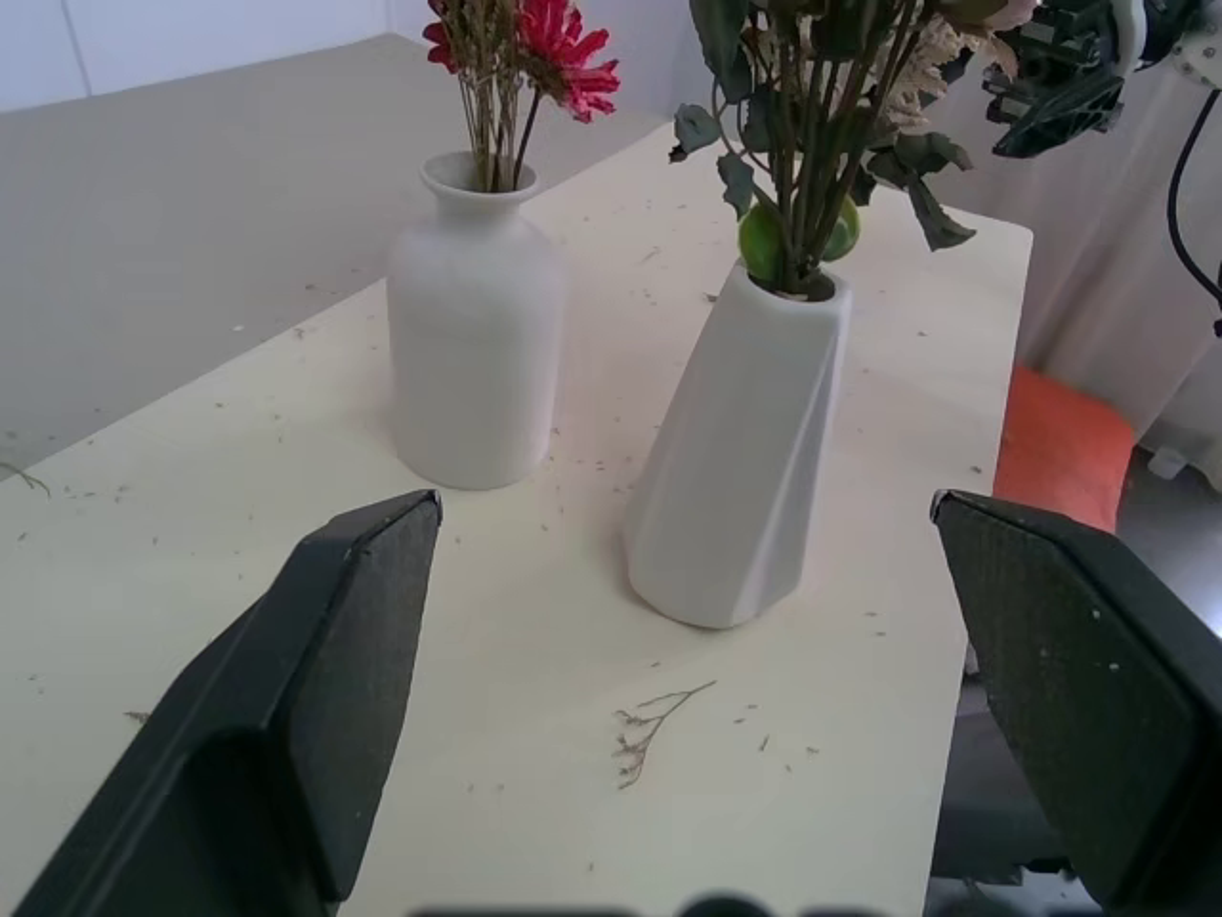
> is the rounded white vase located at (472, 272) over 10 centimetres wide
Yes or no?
No.
